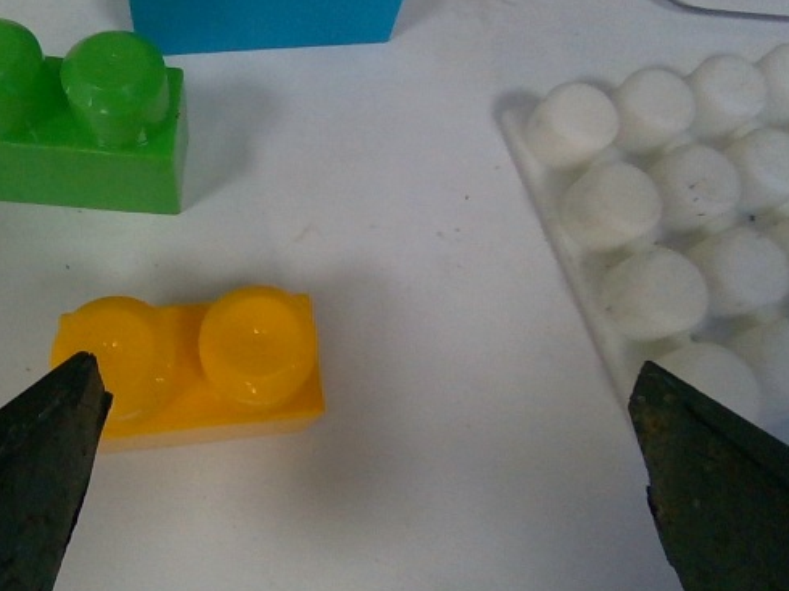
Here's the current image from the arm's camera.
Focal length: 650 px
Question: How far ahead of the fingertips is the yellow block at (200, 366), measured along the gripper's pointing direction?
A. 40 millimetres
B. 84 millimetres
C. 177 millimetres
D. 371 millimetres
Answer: A

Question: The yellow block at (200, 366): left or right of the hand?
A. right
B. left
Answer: B

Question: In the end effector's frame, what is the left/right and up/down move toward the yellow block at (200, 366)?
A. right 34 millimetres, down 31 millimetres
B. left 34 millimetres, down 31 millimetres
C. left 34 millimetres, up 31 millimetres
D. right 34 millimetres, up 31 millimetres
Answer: B

